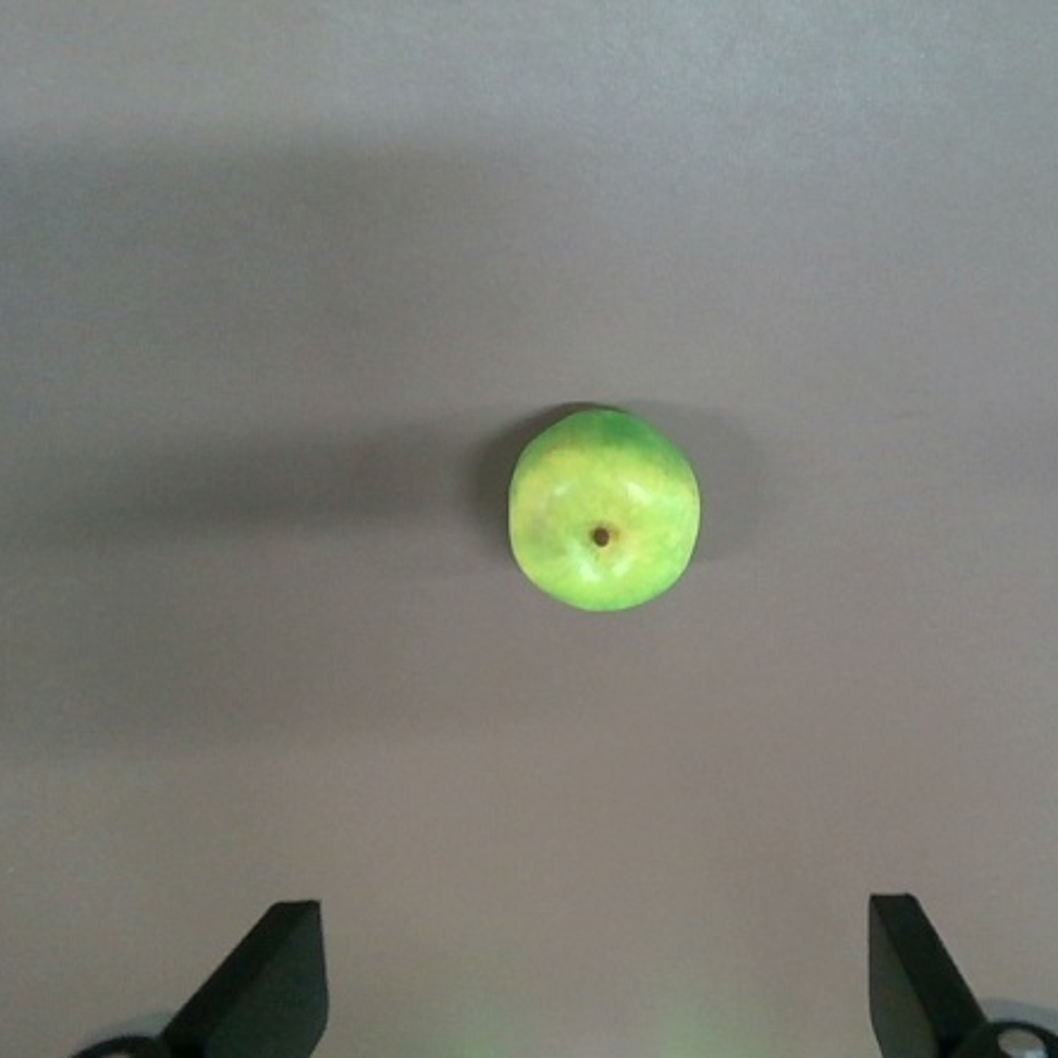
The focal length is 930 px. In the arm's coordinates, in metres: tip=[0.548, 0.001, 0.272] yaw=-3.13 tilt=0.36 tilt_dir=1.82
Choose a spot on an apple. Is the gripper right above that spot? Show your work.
Apple: pixel (600, 490)
Going straight down, the gripper lands at: (571, 485)
Error right in the image ≈ 0.011 m
Error up in the image ≈ -0.002 m
Image right, in the arm's axes = (cos(yaw), sin(yaw)) = (cos(-3.13), sin(-3.13)) = (-1.000, -0.012)
Image up, in the arm's axes = (-sin(yaw), cos(yaw)) = (0.012, -1.000)
Move = error right × image right + error up × image up = 0.011 × (-1.000, -0.012) + (-0.002) × (0.012, -1.000) = (-0.011, 0.002) m
Target = tip + move = (0.548, 0.001) + (-0.011, 0.002) = (0.537, 0.003) m
Length of the move = √((-0.011)² + 0.002²) = 0.011 m
Lined up (within 0.02 m)? 0.011 < 0.02, so yes
